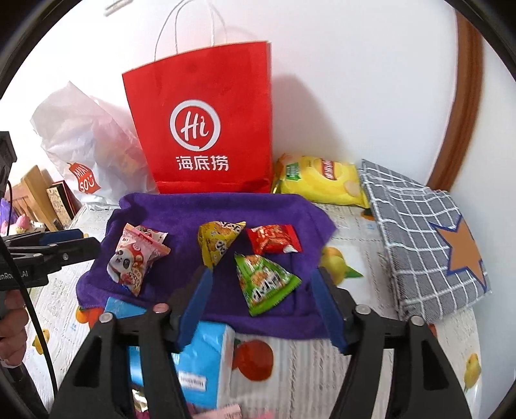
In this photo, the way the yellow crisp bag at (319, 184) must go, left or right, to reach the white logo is left.
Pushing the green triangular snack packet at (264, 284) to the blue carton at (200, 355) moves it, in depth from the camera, closer
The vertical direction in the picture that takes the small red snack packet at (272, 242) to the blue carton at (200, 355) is down.
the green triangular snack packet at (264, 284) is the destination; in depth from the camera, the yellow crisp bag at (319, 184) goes closer
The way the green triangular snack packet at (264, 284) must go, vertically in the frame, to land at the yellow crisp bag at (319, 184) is up.
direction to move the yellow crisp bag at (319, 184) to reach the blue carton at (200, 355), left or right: left
